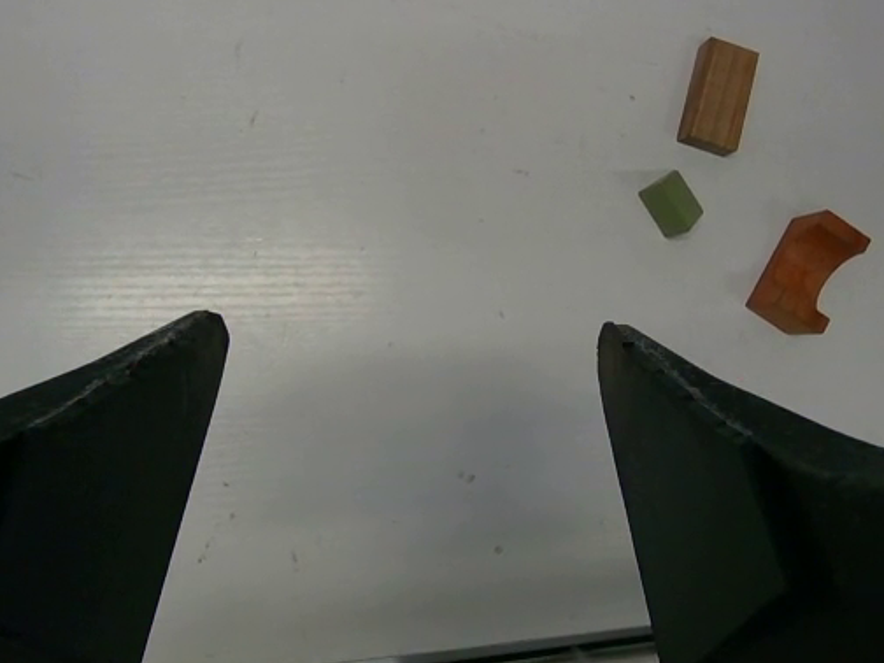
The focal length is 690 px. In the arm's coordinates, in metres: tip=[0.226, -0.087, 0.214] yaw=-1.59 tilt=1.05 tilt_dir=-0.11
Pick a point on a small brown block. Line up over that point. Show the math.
Small brown block: pixel (721, 85)
Going straight down, the gripper lands at: (364, 352)
Gap right in the image ≈ 0.191 m
Gap up in the image ≈ 0.146 m
Image right, in the arm's axes = (cos(yaw), sin(yaw)) = (cos(-1.59), sin(-1.59)) = (-0.019, -1.000)
Image up, in the arm's axes = (-sin(yaw), cos(yaw)) = (1.000, -0.019)
Move = gap right · image right + gap up · image up = 0.191 · (-0.019, -1.000) + 0.146 · (1.000, -0.019) = (0.142, -0.194) m
New position = tip + move = (0.226, -0.087) + (0.142, -0.194) = (0.368, -0.281) m
Distance to move = √(0.142² + (-0.194)²) = 0.240 m
Lined up before moving (within 0.02 m)? 0.240 ≥ 0.02, so no
